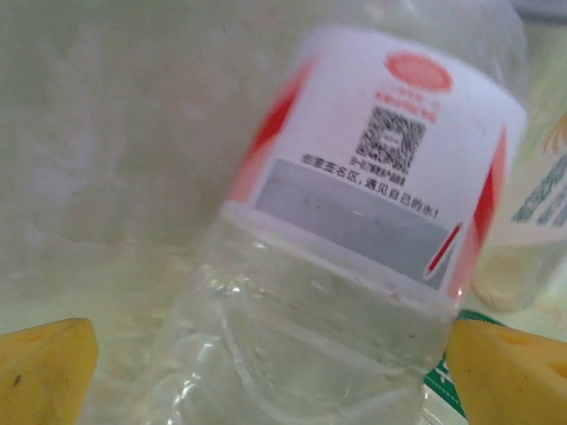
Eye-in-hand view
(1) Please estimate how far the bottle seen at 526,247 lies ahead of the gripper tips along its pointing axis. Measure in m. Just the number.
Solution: 0.054
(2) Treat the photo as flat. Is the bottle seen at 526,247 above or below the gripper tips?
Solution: above
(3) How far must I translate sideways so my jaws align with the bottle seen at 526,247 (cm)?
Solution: 10.4 right
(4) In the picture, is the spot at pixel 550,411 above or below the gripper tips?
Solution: below
